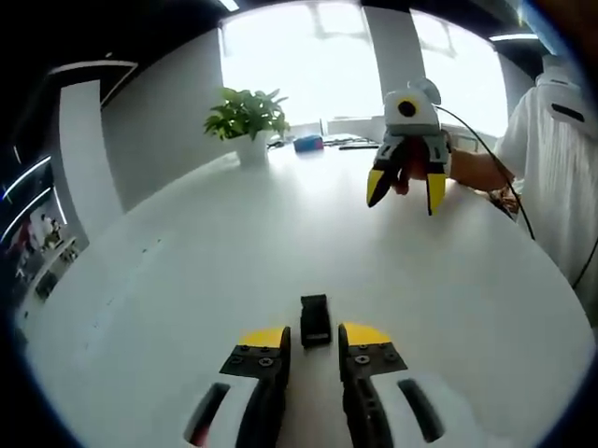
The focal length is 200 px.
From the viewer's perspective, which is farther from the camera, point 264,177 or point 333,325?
point 264,177

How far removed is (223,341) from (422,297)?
0.157 m

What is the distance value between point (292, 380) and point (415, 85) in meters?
0.346

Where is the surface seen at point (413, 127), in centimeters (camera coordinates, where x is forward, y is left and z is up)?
(20.5, -13.8, 14.0)

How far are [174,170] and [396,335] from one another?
258.7cm

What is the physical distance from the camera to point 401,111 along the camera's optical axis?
197 mm

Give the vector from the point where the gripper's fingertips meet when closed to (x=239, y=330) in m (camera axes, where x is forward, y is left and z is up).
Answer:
(0.008, 0.049, -0.023)

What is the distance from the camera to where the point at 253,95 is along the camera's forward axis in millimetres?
650

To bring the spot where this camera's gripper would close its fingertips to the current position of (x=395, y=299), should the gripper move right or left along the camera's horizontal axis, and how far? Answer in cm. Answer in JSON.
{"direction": "right", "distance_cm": 7.1}

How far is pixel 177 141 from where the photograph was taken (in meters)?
1.747

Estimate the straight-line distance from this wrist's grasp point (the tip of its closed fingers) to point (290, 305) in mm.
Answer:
28

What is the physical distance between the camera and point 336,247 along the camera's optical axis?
0.669 ft

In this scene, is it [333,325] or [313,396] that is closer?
[313,396]

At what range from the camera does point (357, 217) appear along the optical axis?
25.0 centimetres

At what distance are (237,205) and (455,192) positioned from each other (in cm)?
40.7

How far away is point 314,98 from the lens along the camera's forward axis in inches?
68.61

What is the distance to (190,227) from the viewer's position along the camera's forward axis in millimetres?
306

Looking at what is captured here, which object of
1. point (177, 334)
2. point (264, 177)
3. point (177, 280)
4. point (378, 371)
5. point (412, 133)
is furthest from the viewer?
point (264, 177)

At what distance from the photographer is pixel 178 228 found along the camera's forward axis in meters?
0.312

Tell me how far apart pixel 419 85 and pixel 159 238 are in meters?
0.487

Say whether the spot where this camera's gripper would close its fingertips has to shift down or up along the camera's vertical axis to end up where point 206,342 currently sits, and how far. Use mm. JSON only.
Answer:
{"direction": "down", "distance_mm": 33}

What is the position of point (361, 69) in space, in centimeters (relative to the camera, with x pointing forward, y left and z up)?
(150.9, -56.7, 175.7)

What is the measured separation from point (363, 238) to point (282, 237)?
93 mm

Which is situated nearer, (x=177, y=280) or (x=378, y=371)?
(x=378, y=371)

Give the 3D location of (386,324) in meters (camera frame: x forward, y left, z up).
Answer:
(0.121, -0.055, -0.063)

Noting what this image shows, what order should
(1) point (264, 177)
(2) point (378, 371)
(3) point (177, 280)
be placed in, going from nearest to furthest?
(2) point (378, 371) < (3) point (177, 280) < (1) point (264, 177)

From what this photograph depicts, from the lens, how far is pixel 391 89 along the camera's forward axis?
154.2cm
